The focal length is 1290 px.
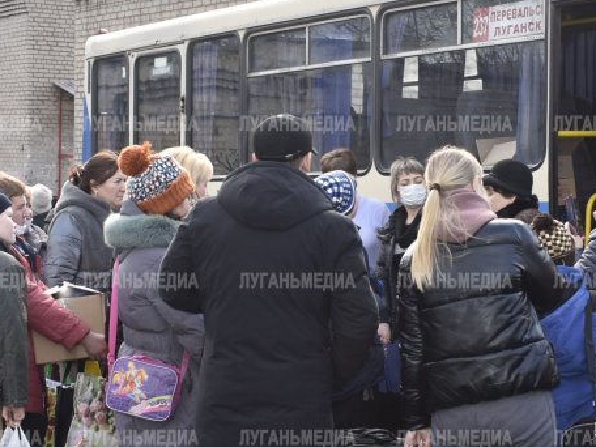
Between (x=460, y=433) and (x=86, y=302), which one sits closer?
(x=460, y=433)

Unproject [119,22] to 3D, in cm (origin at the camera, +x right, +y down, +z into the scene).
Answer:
(-318, -359, 2334)

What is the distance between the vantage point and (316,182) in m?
5.87

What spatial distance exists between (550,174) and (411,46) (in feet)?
5.96

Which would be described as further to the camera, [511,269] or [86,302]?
[86,302]

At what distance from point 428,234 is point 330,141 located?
18.4ft

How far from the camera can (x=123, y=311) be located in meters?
5.62

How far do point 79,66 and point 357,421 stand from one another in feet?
66.4

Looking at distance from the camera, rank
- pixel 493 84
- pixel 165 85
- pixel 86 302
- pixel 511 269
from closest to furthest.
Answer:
pixel 511 269 → pixel 86 302 → pixel 493 84 → pixel 165 85

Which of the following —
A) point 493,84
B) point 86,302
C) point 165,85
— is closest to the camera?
point 86,302

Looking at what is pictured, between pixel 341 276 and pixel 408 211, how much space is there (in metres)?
2.21

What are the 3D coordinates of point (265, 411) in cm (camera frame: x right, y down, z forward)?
(-12, 71, 489)

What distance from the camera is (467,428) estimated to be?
15.7ft

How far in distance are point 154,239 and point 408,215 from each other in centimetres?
194

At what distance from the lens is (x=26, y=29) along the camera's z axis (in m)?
32.0

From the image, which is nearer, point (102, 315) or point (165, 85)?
point (102, 315)

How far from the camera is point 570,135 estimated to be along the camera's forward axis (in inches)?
320

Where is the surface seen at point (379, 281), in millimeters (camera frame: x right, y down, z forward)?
(439, 312, 6867)

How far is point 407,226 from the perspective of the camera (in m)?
7.05

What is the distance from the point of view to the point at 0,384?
5.91 meters

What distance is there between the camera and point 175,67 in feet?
41.7

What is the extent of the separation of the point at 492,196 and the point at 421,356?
1568mm

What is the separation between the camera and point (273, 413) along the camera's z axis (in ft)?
16.0
